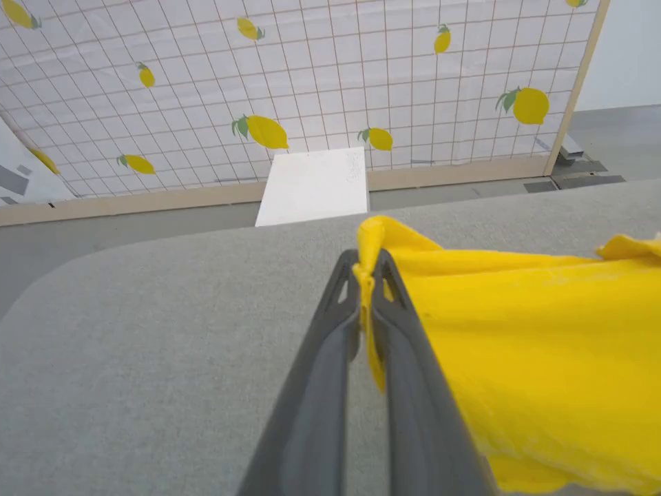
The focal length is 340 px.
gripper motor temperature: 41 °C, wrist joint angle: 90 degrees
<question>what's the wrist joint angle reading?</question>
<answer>90 degrees</answer>
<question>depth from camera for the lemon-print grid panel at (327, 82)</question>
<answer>67.2cm</answer>
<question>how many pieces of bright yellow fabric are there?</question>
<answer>just one</answer>
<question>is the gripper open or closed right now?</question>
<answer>closed on the fabric</answer>
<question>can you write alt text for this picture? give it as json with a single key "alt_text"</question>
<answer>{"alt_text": "a dark gripper pinching a yellow cloth over a grey surface, with a lemon-print grid panel behind"}</answer>
